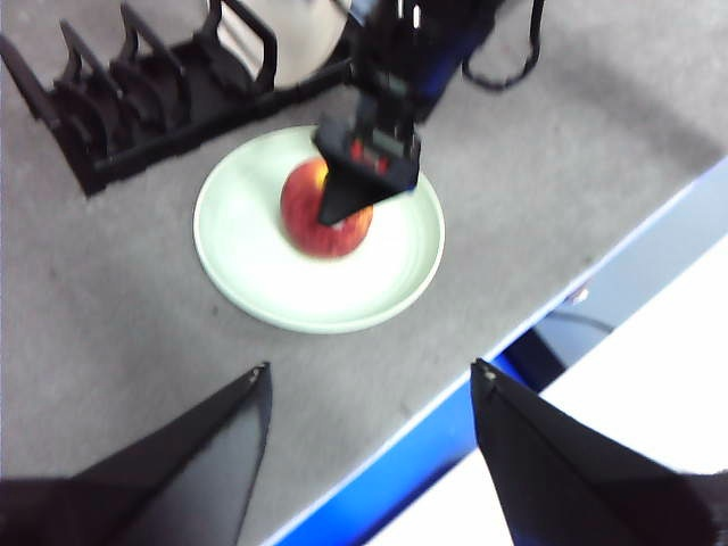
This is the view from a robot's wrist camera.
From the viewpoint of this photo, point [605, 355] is 42cm away.
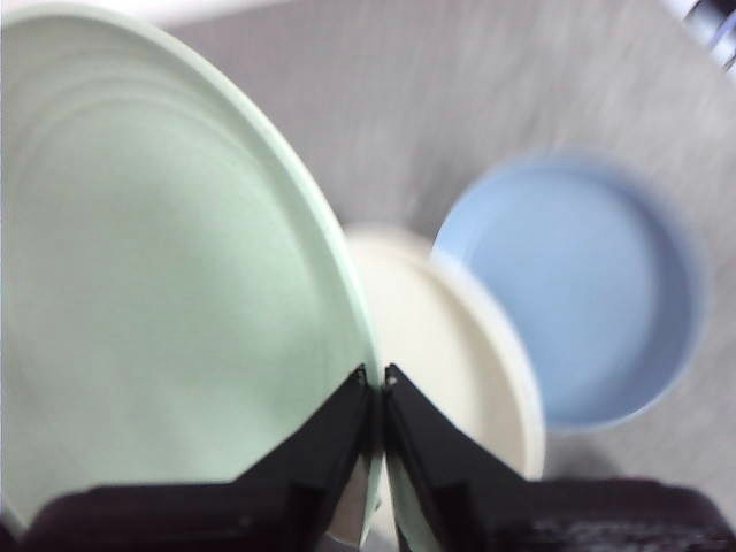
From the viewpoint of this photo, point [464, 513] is 6cm away.
